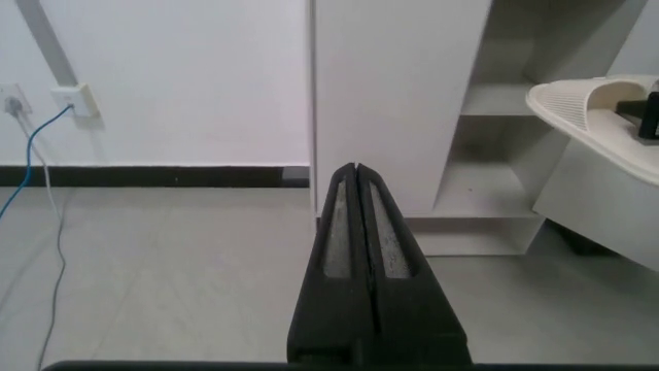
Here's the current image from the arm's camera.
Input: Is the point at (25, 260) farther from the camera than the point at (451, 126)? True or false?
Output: true
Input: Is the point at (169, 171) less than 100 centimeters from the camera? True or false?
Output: true
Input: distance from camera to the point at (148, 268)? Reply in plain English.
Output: The distance between the lens and the point at (148, 268) is 69.3 centimeters.
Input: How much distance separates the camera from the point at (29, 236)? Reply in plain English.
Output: From the lens, the point at (29, 236) is about 74.9 centimeters away.
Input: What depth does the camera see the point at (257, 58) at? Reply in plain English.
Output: The photo places the point at (257, 58) at a depth of 68.1 centimeters.
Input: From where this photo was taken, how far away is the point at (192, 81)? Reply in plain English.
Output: In this image, the depth of the point at (192, 81) is roughly 70.8 centimeters.
